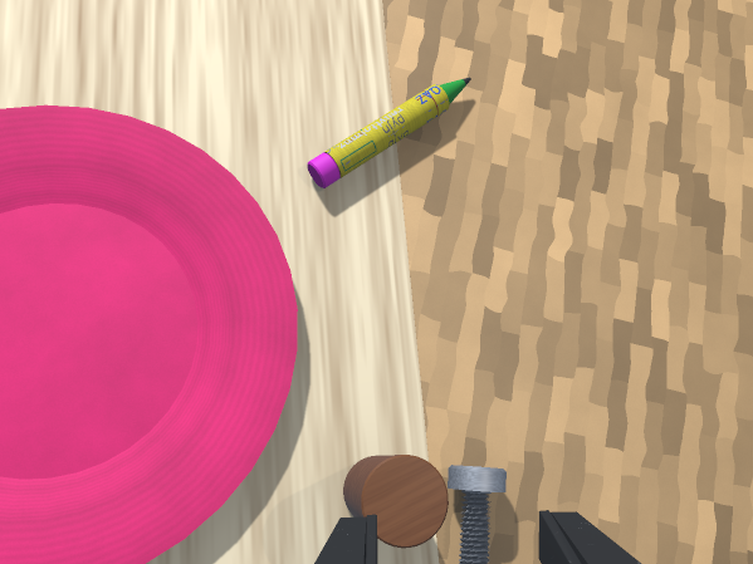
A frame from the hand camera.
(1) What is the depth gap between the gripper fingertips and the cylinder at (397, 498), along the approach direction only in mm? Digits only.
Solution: 104
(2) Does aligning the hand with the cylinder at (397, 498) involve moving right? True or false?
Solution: False.
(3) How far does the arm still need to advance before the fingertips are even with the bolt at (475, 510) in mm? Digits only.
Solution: 166
